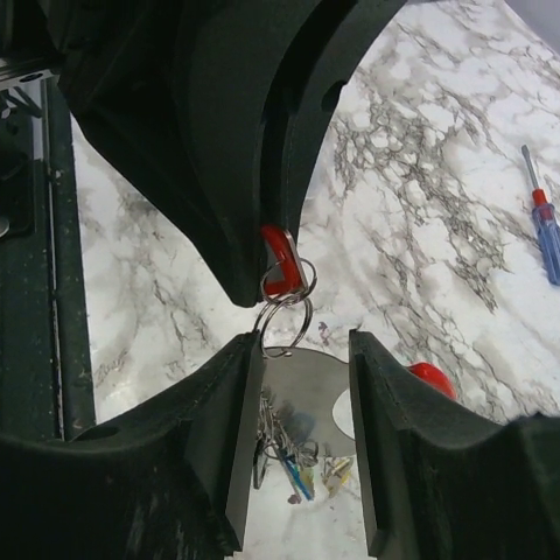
Q1. How far must the arm move sideways so the gripper is aligned with the blue-and-red screwdriver at <558, 265>, in centimetres? A rough figure will do.
A1. Right 25cm.

Q2. remaining end effector advance to the blue-and-red screwdriver at <558, 265>, in centimetres? A rough figure will do.
A2. 24cm.

